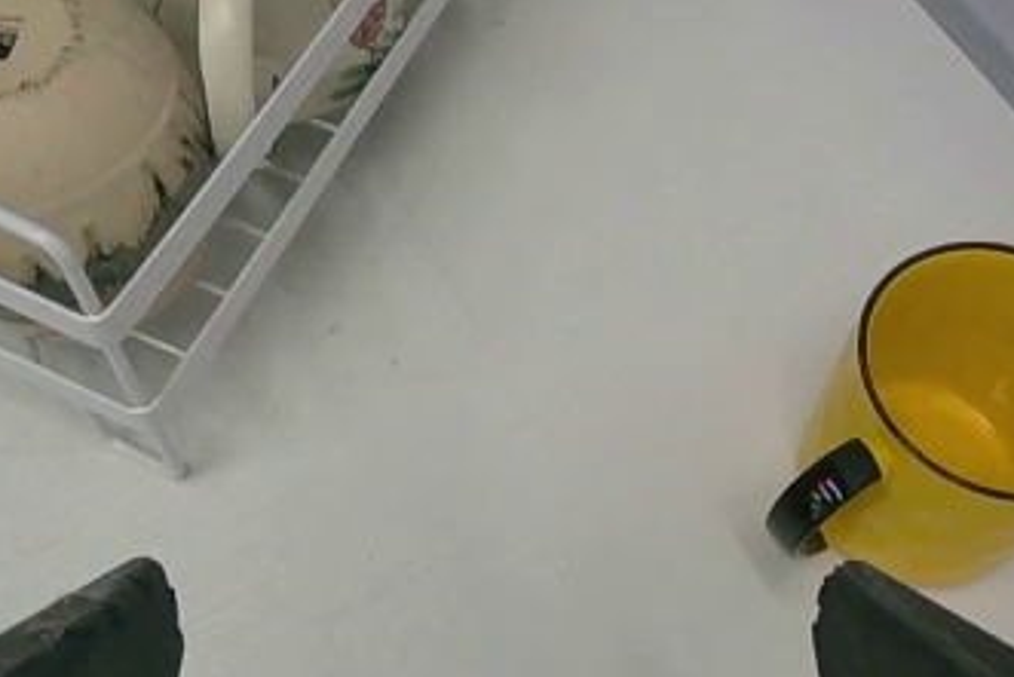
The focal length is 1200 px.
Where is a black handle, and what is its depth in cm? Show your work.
Position in the image: (850, 470)
Endpoints: (783, 543), (864, 444)
Size in the image = sqrt((864 - 783)^2 + (543 - 444)^2) = 128 px
Physical size ≈ 3.8 cm
Distance = focal length * physical size / size in the image = 1200 * 3.8 / 128 = 35.6 cm
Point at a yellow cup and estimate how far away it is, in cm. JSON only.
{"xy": [984, 399], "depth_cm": 42.3}
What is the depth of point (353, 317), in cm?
45.0
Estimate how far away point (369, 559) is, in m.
0.41
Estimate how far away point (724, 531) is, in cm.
41.7
